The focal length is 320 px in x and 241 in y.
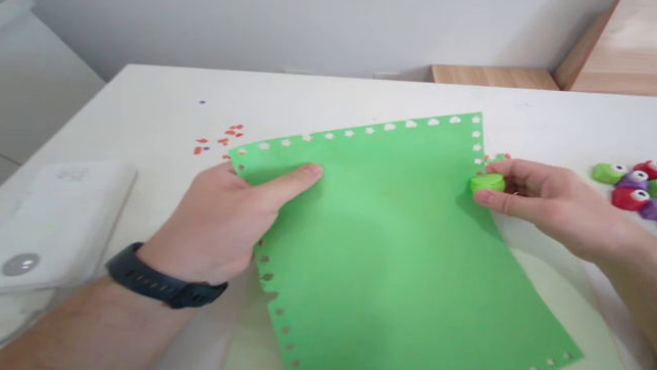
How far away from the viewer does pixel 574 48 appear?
763 millimetres

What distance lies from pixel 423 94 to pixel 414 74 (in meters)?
0.588

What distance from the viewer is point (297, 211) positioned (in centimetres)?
27.3

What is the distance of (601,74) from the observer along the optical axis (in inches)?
39.21

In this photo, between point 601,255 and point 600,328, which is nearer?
point 601,255

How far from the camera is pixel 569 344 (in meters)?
0.228

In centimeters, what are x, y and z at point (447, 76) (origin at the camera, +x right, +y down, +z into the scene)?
(36.2, -44.1, 89.5)

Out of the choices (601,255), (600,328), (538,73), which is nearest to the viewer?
(601,255)

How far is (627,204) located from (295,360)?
0.369 m

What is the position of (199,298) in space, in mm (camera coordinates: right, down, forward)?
(-75, 90, 229)

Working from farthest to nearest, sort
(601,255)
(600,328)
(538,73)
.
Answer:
(538,73) → (600,328) → (601,255)

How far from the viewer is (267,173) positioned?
26.9 cm

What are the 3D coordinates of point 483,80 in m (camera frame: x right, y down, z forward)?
(0.475, -0.433, 0.882)

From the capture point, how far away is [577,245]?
0.659 ft

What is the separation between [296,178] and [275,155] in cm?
3.2

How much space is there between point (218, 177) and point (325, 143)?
3.27 inches

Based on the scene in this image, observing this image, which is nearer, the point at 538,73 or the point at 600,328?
the point at 600,328

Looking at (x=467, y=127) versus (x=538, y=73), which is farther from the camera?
(x=538, y=73)

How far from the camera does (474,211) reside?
0.935ft

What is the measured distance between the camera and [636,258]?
0.590 feet

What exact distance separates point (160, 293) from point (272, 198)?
0.090 m

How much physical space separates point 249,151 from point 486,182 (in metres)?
0.202

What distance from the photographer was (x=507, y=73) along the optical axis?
0.886 meters
